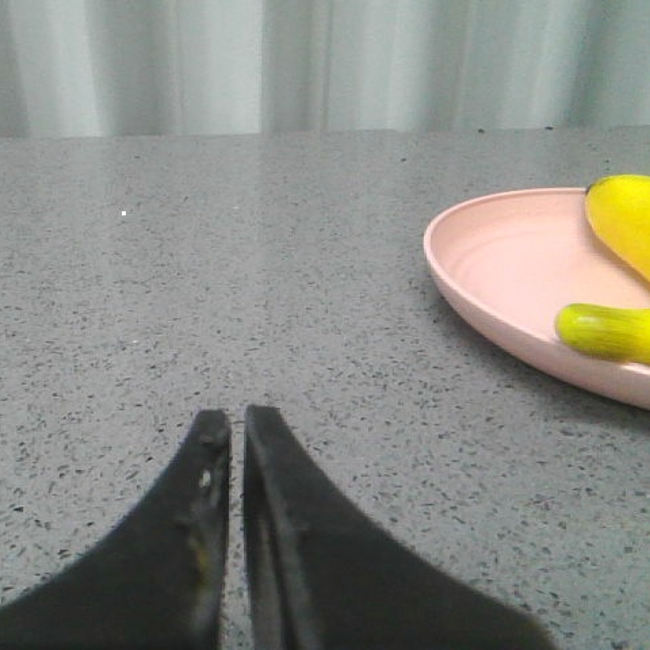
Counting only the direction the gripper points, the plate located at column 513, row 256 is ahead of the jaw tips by 24 cm.
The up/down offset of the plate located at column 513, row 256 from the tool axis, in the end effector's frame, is 3 cm down.
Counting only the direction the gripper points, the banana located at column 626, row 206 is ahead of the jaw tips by 22 cm.
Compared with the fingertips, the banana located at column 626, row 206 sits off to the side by 19 cm to the right.
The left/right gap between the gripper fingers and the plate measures 15 cm to the right.
